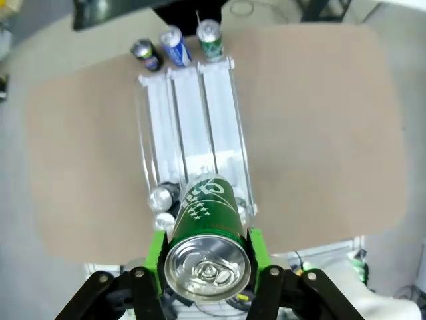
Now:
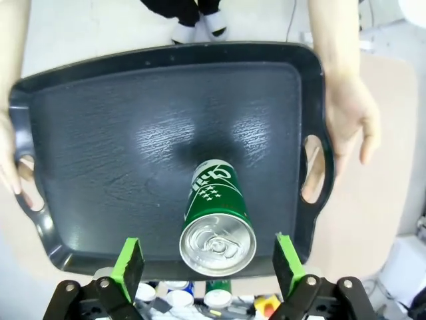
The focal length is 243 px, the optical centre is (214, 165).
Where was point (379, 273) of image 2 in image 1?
[413, 279]
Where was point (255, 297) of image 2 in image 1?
hidden
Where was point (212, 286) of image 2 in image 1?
hidden
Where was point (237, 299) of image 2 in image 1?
hidden
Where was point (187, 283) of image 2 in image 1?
hidden
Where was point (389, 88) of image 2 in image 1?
[355, 45]
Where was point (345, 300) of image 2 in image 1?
on the gripper
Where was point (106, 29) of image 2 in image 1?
hidden
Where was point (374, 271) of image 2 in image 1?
[396, 221]
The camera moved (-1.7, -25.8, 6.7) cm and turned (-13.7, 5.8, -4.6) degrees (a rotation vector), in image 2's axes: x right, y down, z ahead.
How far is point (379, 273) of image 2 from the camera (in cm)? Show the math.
In image 1: (413, 279)
Lens distortion: too large to triangulate
Depth by eye ≈ 170.4 cm
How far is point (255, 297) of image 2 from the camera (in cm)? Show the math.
In image 1: hidden, so can't triangulate
Depth by eye ≈ 76.6 cm
